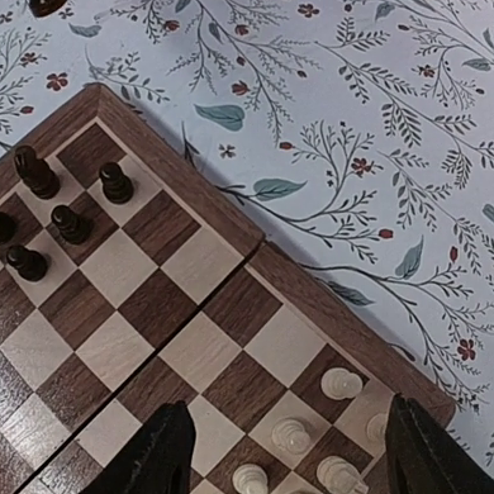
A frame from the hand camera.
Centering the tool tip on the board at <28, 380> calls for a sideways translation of 12.6 centimetres to the left.
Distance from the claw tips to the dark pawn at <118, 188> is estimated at 15.3 centimetres.
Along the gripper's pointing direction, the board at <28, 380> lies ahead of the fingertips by 5.9 centimetres.
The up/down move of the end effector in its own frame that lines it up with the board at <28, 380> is 6.7 centimetres down.
